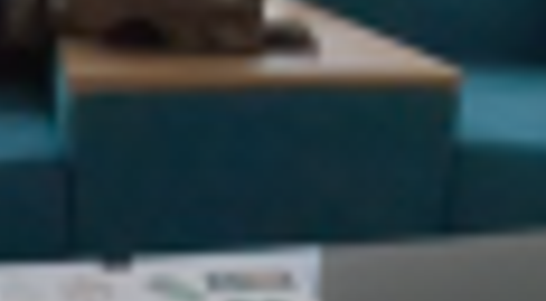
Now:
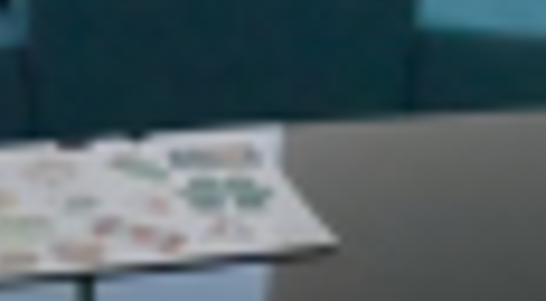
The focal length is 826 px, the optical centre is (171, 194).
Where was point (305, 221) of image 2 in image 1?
out of view
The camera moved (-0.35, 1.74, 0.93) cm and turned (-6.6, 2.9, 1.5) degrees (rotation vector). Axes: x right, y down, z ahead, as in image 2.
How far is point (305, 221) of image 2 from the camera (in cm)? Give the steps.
Match in image 1: out of view, so can't triangulate
Estimated depth ~ 47.1 cm
